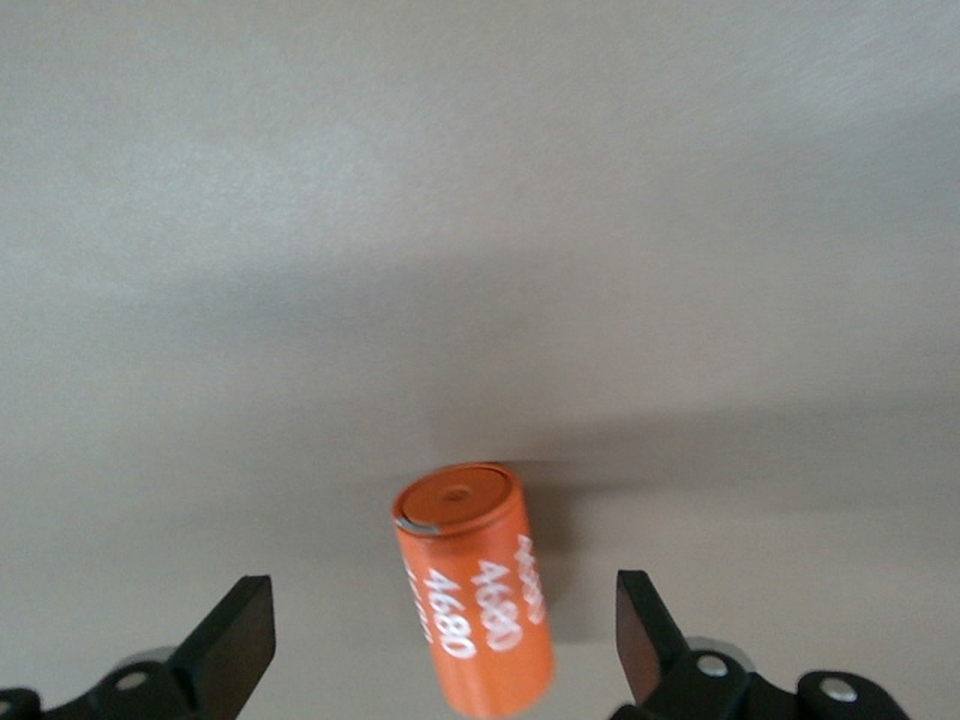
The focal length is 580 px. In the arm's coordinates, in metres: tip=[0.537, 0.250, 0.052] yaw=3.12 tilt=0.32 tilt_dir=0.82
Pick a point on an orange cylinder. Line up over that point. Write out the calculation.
Orange cylinder: at (461, 524)
Going straight down, the gripper lands at: (469, 535)
Gap right in the picture: about -0.003 m
Gap up in the picture: about 0.003 m
Picture right, in the arm's axes = (cos(yaw), sin(yaw)) = (cos(3.12), sin(3.12)) = (-1.000, 0.022)
Picture up, in the arm's axes = (-sin(yaw), cos(yaw)) = (-0.022, -1.000)
Move = gap right * picture right + gap up * picture up = -0.003 * (-1.000, 0.022) + 0.003 * (-0.022, -1.000) = (0.003, -0.003) m
Goal = tip + move = (0.537, 0.250) + (0.003, -0.003) = (0.540, 0.247) m
Distance to move = sqrt(0.003^2 + (-0.003)^2) = 0.004 m
Lined up before moving (within 0.02 m)? 0.004 < 0.02, so yes
